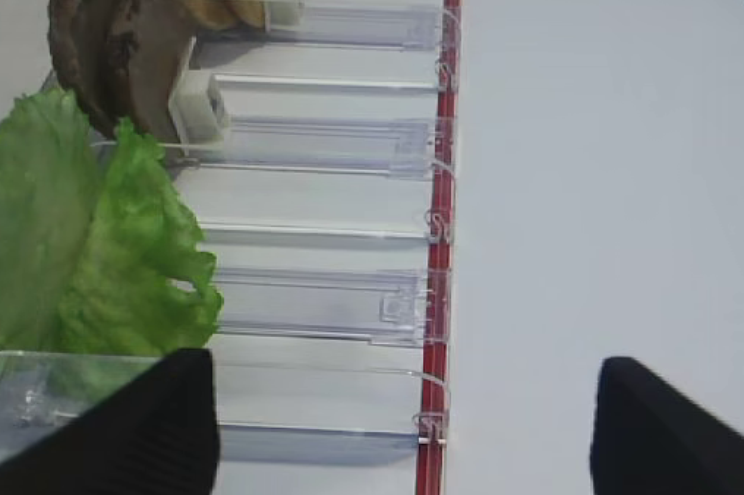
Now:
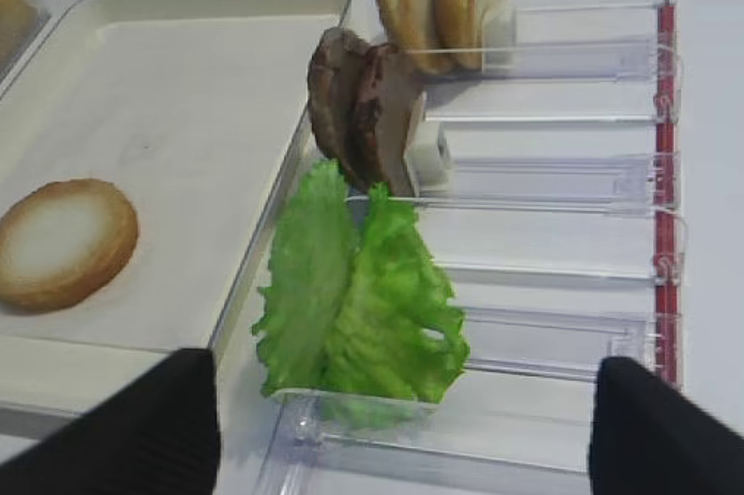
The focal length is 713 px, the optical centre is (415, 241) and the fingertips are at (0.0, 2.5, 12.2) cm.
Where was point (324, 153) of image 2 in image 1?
[64, 87]
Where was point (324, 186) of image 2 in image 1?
[54, 116]
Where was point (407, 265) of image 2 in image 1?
[151, 207]
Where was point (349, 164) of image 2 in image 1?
[97, 106]
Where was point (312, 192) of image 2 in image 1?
[35, 118]
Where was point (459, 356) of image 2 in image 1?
[211, 309]
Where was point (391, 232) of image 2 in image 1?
[132, 168]
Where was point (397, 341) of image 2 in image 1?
[141, 296]
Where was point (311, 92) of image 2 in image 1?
[51, 20]
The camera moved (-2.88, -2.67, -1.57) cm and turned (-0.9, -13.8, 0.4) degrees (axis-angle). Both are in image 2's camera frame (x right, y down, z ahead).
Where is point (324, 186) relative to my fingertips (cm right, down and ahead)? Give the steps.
Match in image 1: (54, 116)
Lens distortion: small
With the camera's turn undone = (54, 116) rotated by (0.9, 13.8, -0.4) degrees = (248, 117)
Parallax in x = 248 - 324 = -76 px
Pixels from centre = 248 - 415 = -167 px
Depth = (focal length · move right - pixels from centre · move ahead) / parallax = (713 · (-2.88) - (-167) · (-1.57)) / (-76) = (-2053.44 - 262.19) / (-76) = -2315.63 / (-76) = 30.5 cm
Right of the camera = (x - centre x) · depth / focal length = (324 - 415) · 30.5 / 713 = -3.9 cm
Down from the camera = (y - centre y) · depth / focal length = (186 - 241) · 30.5 / 713 = -2.4 cm
Offset = (right, down, depth) - fingertips = (-3.9, -2.4, 30.5) - (0.0, 2.5, 12.2) = (-3.9, -4.9, 18.3) cm
Between the fingers? no
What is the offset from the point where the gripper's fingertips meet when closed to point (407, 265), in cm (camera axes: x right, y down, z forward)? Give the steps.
Match in image 1: (151, 207)
Lens distortion: small
With the camera's turn undone = (151, 207) rotated by (0.9, 13.8, -0.4) degrees = (333, 199)
Parallax in x = 333 - 407 = -74 px
Pixels from centre = 333 - 415 = -82 px
Depth = (focal length · move right - pixels from centre · move ahead) / parallax = (713 · (-2.88) - (-82) · (-1.57)) / (-74) = (-2053.44 - 128.74) / (-74) = -2182.18 / (-74) = 29.5 cm
Right of the camera = (x - centre x) · depth / focal length = (407 - 415) · 29.5 / 713 = -0.3 cm
Down from the camera = (y - centre y) · depth / focal length = (265 - 241) · 29.5 / 713 = 1.0 cm
Offset = (right, down, depth) - fingertips = (-0.3, 1.0, 29.5) - (0.0, 2.5, 12.2) = (-0.3, -1.5, 17.3) cm
Between the fingers? no
